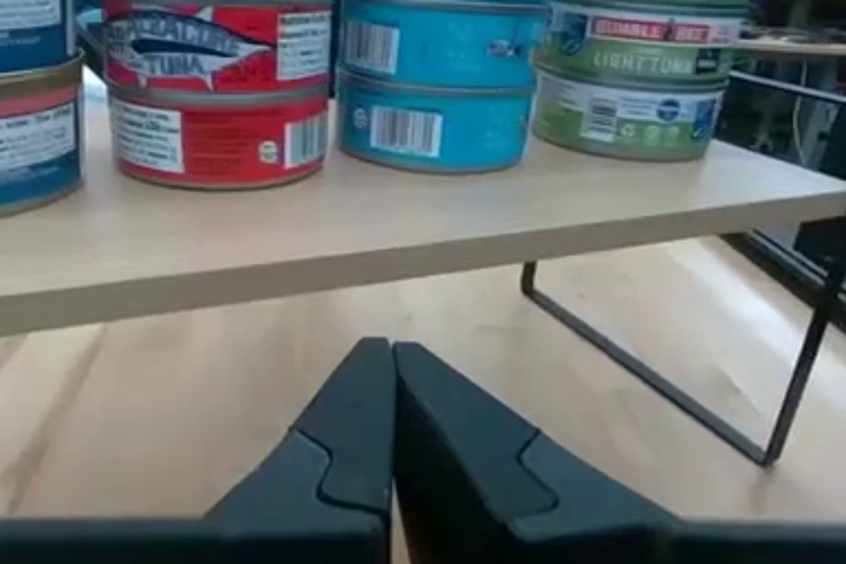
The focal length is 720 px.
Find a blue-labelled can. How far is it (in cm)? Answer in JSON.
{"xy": [421, 42], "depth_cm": 26.1}
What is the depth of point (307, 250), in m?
0.209
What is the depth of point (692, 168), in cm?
30.5
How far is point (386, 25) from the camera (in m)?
0.265
